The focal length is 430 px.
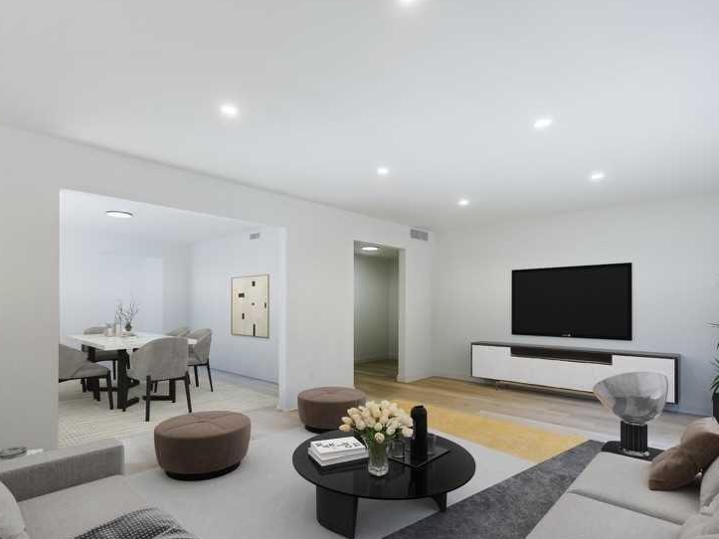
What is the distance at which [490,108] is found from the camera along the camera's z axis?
3.02 meters

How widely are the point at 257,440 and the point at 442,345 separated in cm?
446

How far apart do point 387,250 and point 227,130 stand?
5691mm

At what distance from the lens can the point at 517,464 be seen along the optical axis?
3.53 m

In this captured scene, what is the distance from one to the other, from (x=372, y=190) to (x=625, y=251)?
3569 millimetres

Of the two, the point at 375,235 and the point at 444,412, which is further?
the point at 375,235

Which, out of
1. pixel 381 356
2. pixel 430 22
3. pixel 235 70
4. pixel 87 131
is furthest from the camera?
pixel 381 356

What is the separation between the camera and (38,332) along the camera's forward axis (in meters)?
3.26

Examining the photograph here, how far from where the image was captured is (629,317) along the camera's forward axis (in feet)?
19.4

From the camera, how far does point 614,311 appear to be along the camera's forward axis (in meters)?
6.04

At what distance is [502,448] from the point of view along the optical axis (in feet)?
12.9

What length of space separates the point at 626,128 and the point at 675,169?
1.53 meters

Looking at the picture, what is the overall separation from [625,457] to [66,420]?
5313 millimetres

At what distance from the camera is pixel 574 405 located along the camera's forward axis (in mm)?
5634

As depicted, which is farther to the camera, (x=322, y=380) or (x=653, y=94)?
(x=322, y=380)

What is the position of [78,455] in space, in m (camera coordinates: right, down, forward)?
(-1.48, 0.98, 2.19)

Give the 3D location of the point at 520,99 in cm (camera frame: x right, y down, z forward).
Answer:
(104, -109, 289)

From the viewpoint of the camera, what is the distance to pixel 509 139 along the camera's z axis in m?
3.59

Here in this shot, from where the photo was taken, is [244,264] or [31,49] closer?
[31,49]

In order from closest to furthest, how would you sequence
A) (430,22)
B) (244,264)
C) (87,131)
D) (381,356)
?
(430,22) < (87,131) < (244,264) < (381,356)

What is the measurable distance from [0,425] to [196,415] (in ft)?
4.50

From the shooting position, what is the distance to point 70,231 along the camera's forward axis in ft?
23.9

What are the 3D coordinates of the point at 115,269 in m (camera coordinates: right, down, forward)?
(-4.59, 0.02, 7.94)
